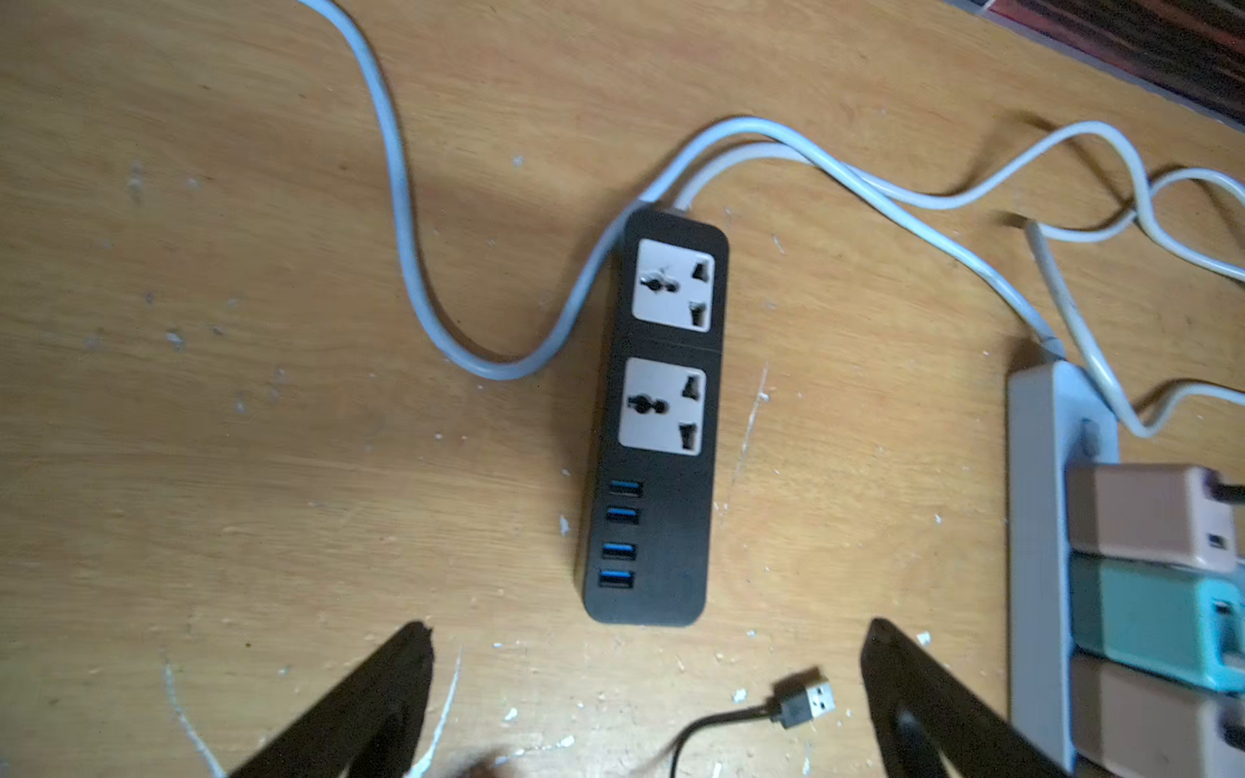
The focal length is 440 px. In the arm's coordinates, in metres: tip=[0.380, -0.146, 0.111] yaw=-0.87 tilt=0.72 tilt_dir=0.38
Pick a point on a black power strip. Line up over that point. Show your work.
Black power strip: at (650, 504)
Going straight down, the gripper lands at: (589, 580)
Error right in the picture: about 0.023 m
Error up in the picture: about 0.026 m
Picture right, in the arm's axes = (cos(yaw), sin(yaw)) = (cos(-0.87), sin(-0.87)) = (0.645, -0.764)
Picture up, in the arm's axes = (-sin(yaw), cos(yaw)) = (0.764, 0.645)
Move = error right * picture right + error up * picture up = 0.023 * (0.645, -0.764) + 0.026 * (0.764, 0.645) = (0.035, -0.001) m
Target = tip + move = (0.380, -0.146) + (0.035, -0.001) = (0.415, -0.147) m
Length of the move = sqrt(0.035^2 + (-0.001)^2) = 0.035 m
Lined up before moving (within 0.02 m)? 0.035 >= 0.02, so no
